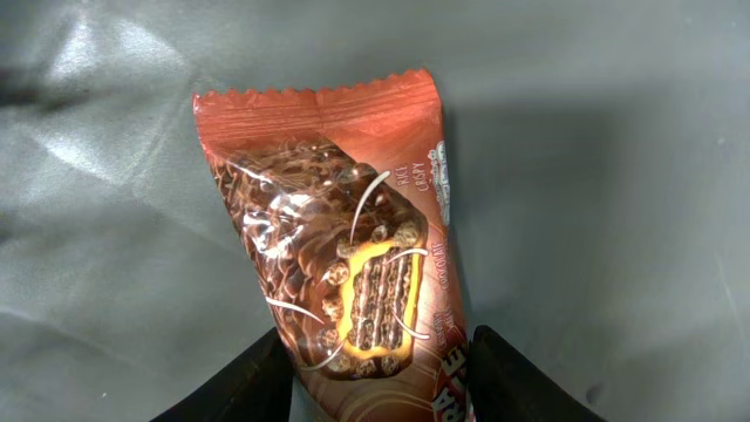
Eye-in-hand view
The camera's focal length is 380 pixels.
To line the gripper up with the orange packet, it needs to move 0.9 cm to the left.
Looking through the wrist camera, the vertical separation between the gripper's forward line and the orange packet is 4.9 cm up.
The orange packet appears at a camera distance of 7.4 cm.
